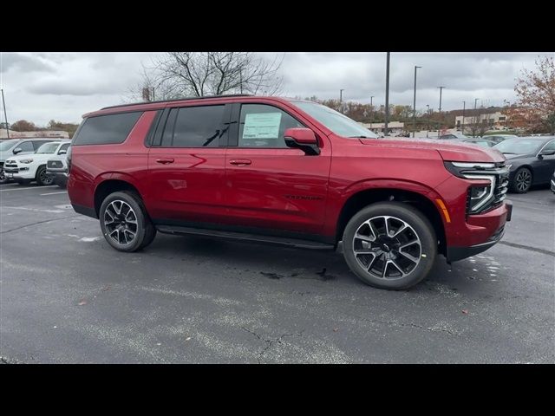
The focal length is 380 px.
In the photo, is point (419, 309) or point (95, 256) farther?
point (95, 256)

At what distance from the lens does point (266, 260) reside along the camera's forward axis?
15.7 feet

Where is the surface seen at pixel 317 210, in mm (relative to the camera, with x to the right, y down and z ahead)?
(411, 22, 3875)

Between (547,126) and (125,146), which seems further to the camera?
(547,126)

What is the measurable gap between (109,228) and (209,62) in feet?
44.8

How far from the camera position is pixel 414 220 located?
356 cm

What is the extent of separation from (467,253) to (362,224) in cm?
97

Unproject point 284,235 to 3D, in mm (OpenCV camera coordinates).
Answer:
(71, 298, 4148)

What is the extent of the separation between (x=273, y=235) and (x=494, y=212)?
2.17m

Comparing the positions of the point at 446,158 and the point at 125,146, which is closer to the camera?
the point at 446,158

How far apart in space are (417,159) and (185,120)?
2.78m

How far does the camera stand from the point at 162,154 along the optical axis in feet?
15.4

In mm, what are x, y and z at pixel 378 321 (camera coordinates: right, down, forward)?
(835, 935, 3145)

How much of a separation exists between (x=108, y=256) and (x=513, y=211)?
764 cm

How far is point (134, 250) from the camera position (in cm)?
514

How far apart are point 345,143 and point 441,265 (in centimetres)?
192

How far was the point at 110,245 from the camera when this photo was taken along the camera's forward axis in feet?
18.0

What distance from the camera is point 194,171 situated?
445cm

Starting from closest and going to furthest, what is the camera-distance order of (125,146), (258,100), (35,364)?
(35,364), (258,100), (125,146)

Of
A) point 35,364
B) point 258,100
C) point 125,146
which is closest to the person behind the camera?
point 35,364

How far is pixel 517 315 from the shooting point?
10.5ft

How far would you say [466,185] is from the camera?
3.35 metres

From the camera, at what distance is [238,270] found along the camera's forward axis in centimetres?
441
